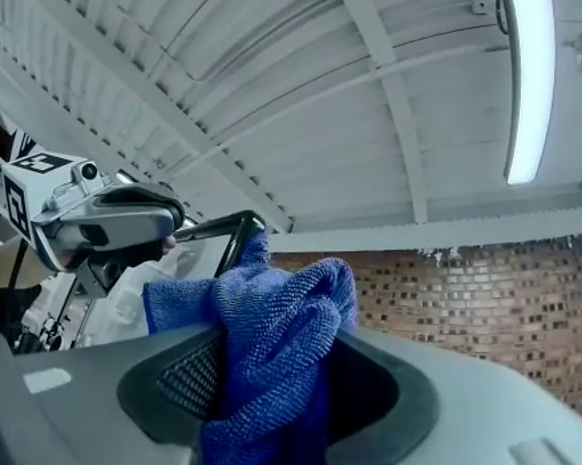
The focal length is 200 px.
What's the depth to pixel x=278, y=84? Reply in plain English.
Pixel x=278, y=84 sits about 0.98 m away.
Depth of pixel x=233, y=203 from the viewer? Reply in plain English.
Depth: 2.14 m.
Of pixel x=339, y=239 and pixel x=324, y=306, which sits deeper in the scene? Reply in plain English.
It would be pixel x=339, y=239.
